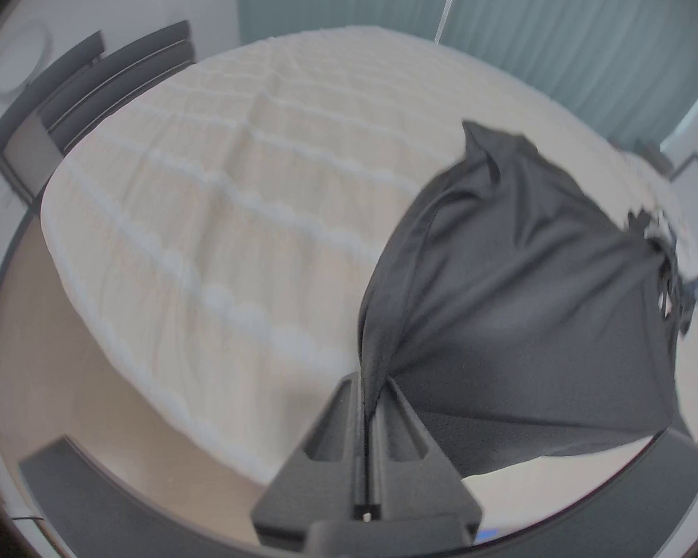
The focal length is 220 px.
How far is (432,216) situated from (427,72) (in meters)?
0.459

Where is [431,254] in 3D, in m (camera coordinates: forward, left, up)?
(0.136, -0.054, 0.016)

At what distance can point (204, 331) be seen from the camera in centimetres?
11.5

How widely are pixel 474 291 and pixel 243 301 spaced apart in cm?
14.4

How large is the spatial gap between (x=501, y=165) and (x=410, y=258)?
177 millimetres

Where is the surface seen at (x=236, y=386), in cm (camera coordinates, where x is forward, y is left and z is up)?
(10.6, 6.3, -6.0)

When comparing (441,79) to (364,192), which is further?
(441,79)

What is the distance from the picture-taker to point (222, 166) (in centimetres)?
16.1

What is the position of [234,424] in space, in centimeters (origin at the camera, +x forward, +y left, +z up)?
(9.9, 6.3, -8.0)

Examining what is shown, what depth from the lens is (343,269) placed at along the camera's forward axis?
13.7 centimetres

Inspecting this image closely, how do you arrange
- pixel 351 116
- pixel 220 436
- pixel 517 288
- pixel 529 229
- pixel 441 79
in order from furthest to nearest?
pixel 441 79 > pixel 351 116 > pixel 529 229 > pixel 517 288 > pixel 220 436

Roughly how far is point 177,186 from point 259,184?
7.8cm

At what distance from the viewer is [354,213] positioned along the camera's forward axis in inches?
6.13

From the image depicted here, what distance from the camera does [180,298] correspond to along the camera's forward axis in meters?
0.120

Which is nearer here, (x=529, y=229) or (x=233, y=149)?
(x=529, y=229)

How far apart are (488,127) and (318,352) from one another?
0.353 m

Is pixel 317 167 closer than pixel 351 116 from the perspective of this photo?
Yes

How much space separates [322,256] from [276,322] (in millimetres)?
50

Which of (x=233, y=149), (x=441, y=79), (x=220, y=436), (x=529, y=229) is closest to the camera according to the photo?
(x=220, y=436)

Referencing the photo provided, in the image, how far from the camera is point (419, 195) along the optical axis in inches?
6.44

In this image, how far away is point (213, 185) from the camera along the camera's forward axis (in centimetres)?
15.3

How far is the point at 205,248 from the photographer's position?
13.3 cm

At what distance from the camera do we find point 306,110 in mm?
213
